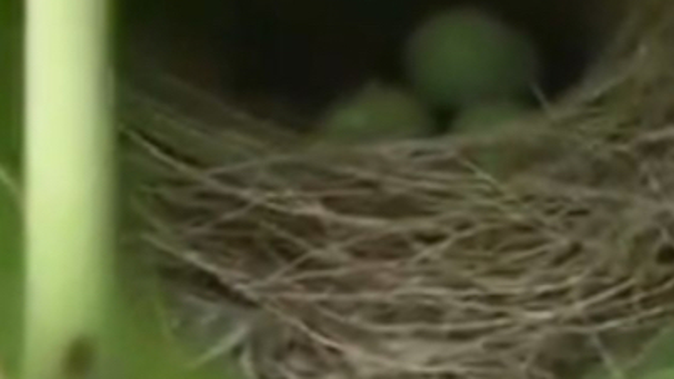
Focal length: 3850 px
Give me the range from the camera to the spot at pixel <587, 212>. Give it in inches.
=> approx. 13.8 inches
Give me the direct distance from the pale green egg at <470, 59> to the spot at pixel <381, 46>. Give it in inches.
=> approx. 0.8 inches
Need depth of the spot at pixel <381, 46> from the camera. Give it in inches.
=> approx. 15.6 inches
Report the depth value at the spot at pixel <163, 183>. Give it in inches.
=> approx. 13.9 inches
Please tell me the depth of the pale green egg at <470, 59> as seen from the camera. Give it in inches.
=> approx. 14.9 inches
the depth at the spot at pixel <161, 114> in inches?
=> approx. 14.1 inches
